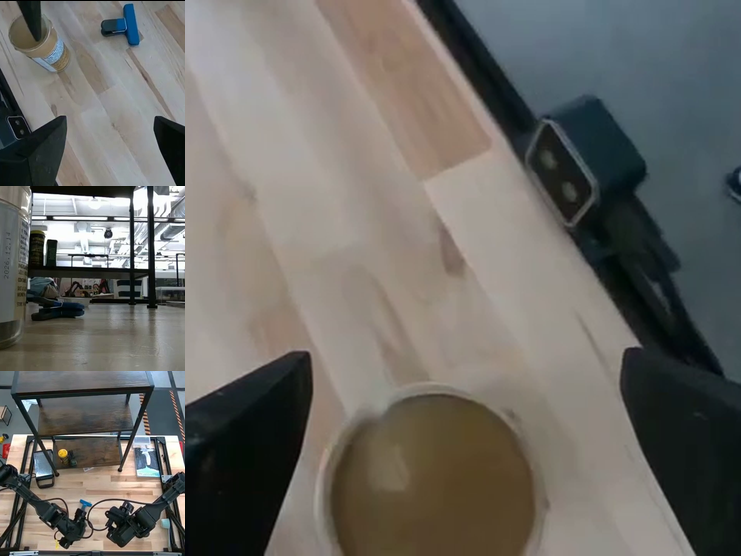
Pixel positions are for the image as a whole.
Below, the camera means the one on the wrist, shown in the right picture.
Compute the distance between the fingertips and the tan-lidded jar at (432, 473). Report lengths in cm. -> 3.4
